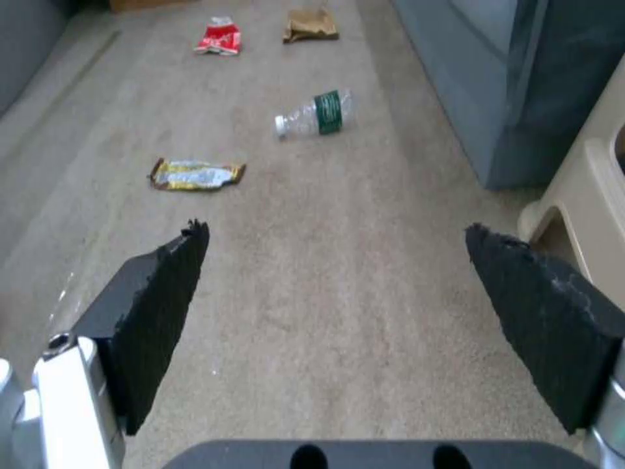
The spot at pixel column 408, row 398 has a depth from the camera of 391 millimeters.
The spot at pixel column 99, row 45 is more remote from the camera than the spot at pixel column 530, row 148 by 709 millimeters.
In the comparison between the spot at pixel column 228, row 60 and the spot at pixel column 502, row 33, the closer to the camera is the spot at pixel column 502, row 33.
